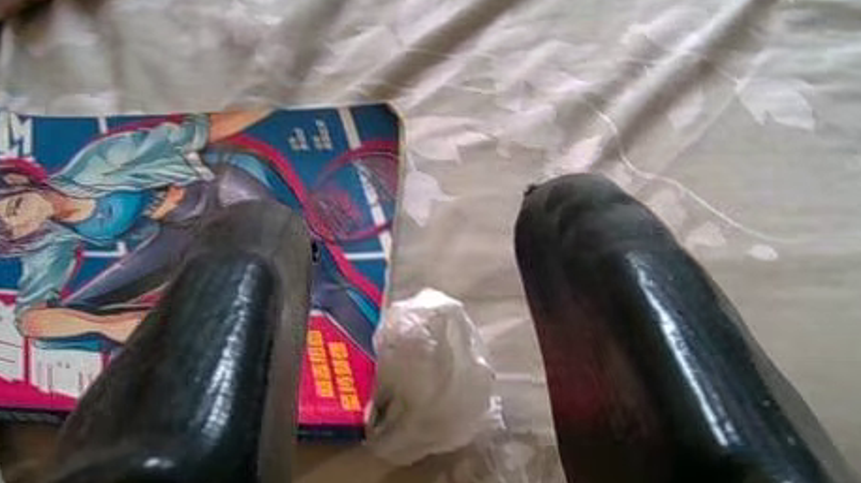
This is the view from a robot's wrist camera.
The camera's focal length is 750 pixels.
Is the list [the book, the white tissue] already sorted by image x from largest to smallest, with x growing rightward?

No.

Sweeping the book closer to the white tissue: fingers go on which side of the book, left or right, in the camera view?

Left.

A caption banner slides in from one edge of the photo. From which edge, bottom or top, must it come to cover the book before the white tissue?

Top.

